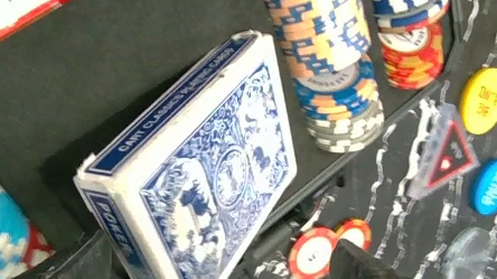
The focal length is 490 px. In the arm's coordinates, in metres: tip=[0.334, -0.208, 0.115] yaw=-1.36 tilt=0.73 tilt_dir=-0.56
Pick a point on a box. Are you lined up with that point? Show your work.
Box: pixel (181, 186)
Where the gripper would land if lowered straight down: (202, 231)
Error right in the picture ≈ -0.007 m
Error up in the picture ≈ 0.018 m
Picture right, in the arm's axes = (cos(yaw), sin(yaw)) = (cos(-1.36), sin(-1.36)) = (0.209, -0.978)
Picture up, in the arm's axes = (-sin(yaw), cos(yaw)) = (0.978, 0.209)
Move = error right * picture right + error up * picture up = -0.007 * (0.209, -0.978) + 0.018 * (0.978, 0.209) = (0.016, 0.011) m
Goal = tip + move = (0.334, -0.208) + (0.016, 0.011) = (0.350, -0.197) m
Length of the move = sqrt(0.016^2 + 0.011^2) = 0.019 m
Lined up (within 0.02 m)? 0.019 < 0.02, so yes
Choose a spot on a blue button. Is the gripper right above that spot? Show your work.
Blue button: pixel (495, 179)
Where the gripper would land if lowered straight down: (202, 231)
Error right in the picture ≈ 0.331 m
Error up in the picture ≈ -0.074 m, after correcting for the viewing angle (in raw pixels, the point is above the landing spot)
Picture right, in the arm's axes = (cos(yaw), sin(yaw)) = (cos(-1.36), sin(-1.36)) = (0.209, -0.978)
Picture up, in the arm's axes = (-sin(yaw), cos(yaw)) = (0.978, 0.209)
Move = error right * picture right + error up * picture up = 0.331 * (0.209, -0.978) + (-0.074) * (0.978, 0.209) = (-0.003, -0.339) m
Goal = tip + move = (0.334, -0.208) + (-0.003, -0.339) = (0.331, -0.547) m
Length of the move = sqrt((-0.003)^2 + (-0.339)^2) = 0.339 m
Lined up (within 0.02 m)? 0.339 >= 0.02, so no
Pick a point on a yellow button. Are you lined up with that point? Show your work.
Yellow button: pixel (488, 85)
Where the gripper would land if lowered straight down: (202, 231)
Error right in the picture ≈ 0.291 m
Error up in the picture ≈ 0.009 m
Picture right, in the arm's axes = (cos(yaw), sin(yaw)) = (cos(-1.36), sin(-1.36)) = (0.209, -0.978)
Picture up, in the arm's axes = (-sin(yaw), cos(yaw)) = (0.978, 0.209)
Move = error right * picture right + error up * picture up = 0.291 * (0.209, -0.978) + 0.009 * (0.978, 0.209) = (0.070, -0.283) m
Goal = tip + move = (0.334, -0.208) + (0.070, -0.283) = (0.404, -0.491) m
Length of the move = sqrt(0.070^2 + (-0.283)^2) = 0.292 m
Lined up (within 0.02 m)? 0.292 >= 0.02, so no
